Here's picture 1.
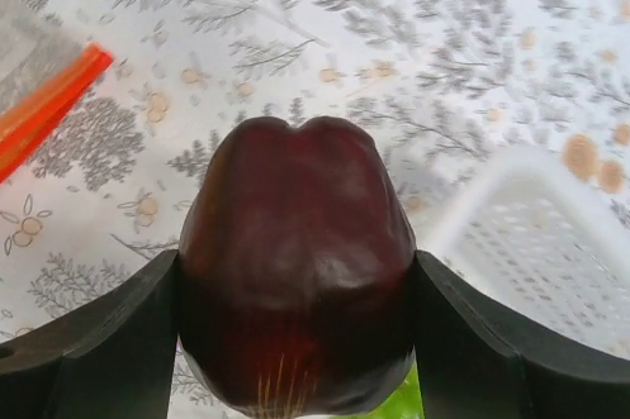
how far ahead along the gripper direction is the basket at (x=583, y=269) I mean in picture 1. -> It's 7.9cm.
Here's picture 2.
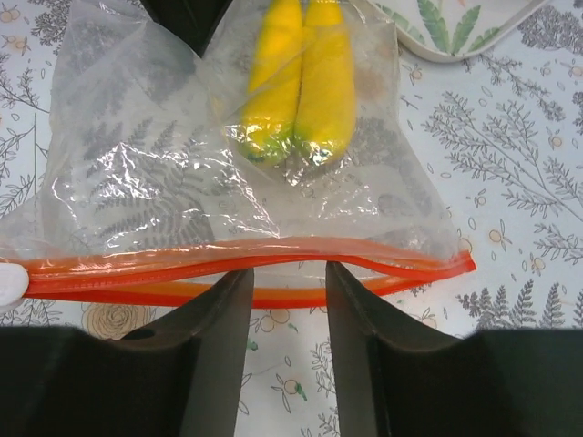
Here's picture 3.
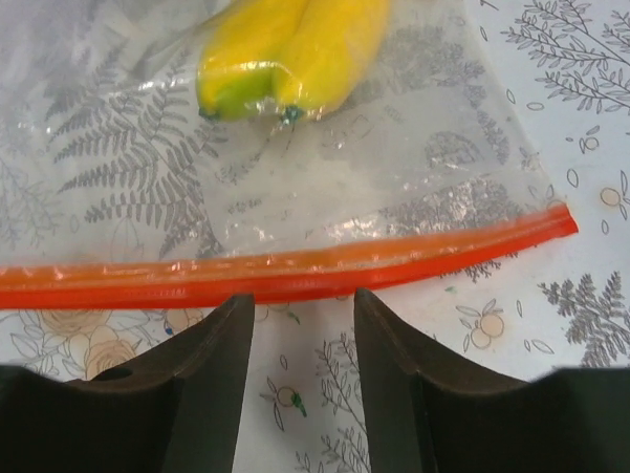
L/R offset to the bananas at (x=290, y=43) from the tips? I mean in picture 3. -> About 0.5cm left, I think.
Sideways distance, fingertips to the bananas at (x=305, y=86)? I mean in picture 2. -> It's 1.0cm right.
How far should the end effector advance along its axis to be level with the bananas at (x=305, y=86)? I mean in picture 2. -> 14.3cm from the fingertips.
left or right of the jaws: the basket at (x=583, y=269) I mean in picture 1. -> Right!
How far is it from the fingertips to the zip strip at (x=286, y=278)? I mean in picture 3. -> The zip strip at (x=286, y=278) is 2.8cm away.
